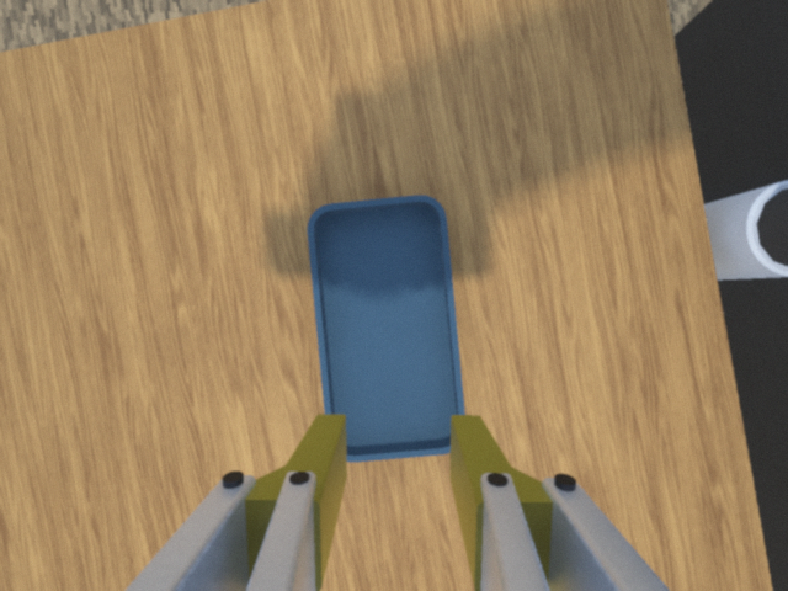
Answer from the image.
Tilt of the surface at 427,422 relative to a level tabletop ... 0 deg
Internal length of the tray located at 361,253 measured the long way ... 23 cm
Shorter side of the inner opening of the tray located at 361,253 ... 12 cm
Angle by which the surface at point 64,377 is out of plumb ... 90 deg
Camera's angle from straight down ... 1 deg
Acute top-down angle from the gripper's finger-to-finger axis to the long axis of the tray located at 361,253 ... 84 deg
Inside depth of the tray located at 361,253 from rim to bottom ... 2 cm
